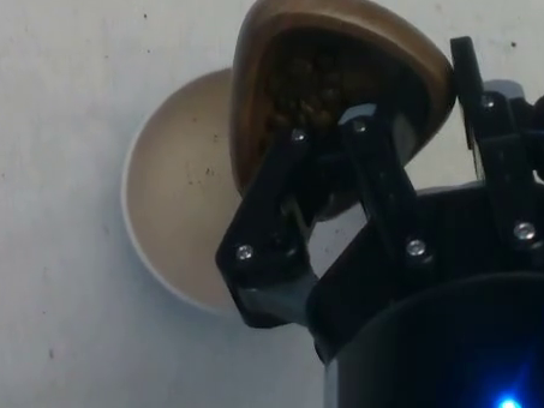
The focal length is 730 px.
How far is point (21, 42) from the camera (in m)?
0.376
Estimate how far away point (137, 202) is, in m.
0.345
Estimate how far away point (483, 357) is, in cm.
11.2
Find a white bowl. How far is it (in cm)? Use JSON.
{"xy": [178, 199], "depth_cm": 38.2}
